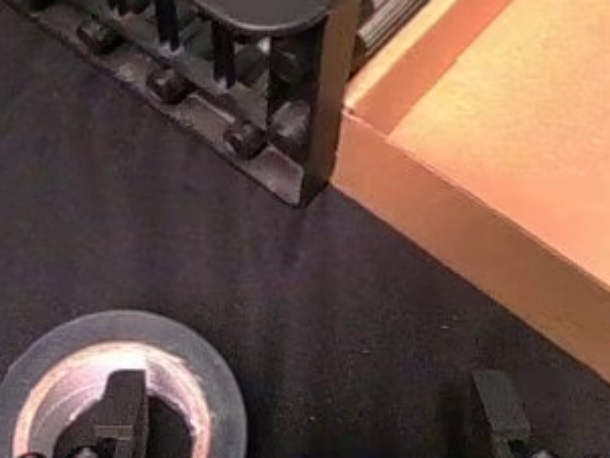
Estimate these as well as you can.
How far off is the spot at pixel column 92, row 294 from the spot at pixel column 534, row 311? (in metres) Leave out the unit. 0.120
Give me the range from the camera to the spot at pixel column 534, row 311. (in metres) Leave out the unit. 0.216
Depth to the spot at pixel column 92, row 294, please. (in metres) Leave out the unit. 0.221
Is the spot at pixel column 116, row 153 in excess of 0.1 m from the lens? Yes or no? Yes.
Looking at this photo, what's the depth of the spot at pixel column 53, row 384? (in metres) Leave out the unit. 0.183
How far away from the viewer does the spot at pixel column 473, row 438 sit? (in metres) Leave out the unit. 0.207
